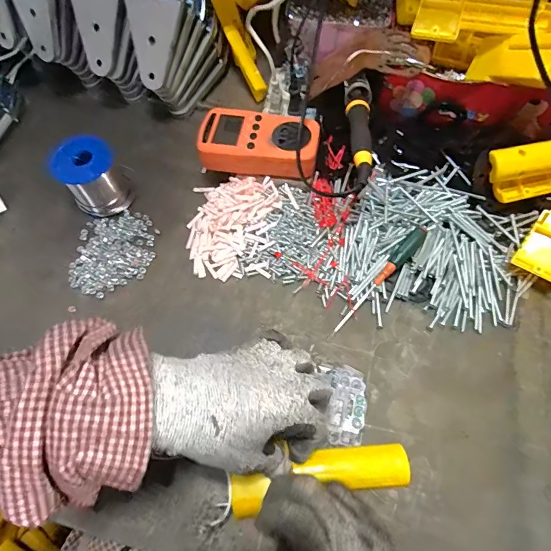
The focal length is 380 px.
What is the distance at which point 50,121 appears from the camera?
0.533 metres

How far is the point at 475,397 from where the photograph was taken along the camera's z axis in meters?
0.346

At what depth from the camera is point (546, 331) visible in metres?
0.375

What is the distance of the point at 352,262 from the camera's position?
393 mm

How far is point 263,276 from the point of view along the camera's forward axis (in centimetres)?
40.2

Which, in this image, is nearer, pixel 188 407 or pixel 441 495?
pixel 188 407

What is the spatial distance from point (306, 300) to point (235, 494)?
0.186m

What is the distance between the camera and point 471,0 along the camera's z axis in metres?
0.409

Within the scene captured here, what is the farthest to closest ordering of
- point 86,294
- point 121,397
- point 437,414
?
point 86,294 > point 437,414 > point 121,397

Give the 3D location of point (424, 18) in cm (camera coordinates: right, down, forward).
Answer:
(16.8, -28.9, 42.4)

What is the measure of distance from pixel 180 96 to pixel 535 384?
0.510 m

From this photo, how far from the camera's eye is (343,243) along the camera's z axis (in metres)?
0.398

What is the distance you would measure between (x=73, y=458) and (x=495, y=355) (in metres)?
0.355

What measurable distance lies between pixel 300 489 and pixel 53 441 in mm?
151

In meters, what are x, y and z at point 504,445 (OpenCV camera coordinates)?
(0.200, 0.148, 0.328)

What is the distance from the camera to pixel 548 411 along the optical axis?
0.338 meters

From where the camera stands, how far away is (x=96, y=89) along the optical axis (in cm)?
54.5

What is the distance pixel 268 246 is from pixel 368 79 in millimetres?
236

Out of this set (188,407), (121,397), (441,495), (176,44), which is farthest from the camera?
(176,44)

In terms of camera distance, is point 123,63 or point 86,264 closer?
point 86,264

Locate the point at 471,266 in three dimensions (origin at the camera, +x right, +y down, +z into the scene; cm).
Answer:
(20.2, -0.9, 38.8)

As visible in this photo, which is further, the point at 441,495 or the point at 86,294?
the point at 86,294

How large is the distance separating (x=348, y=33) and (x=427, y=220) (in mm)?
259
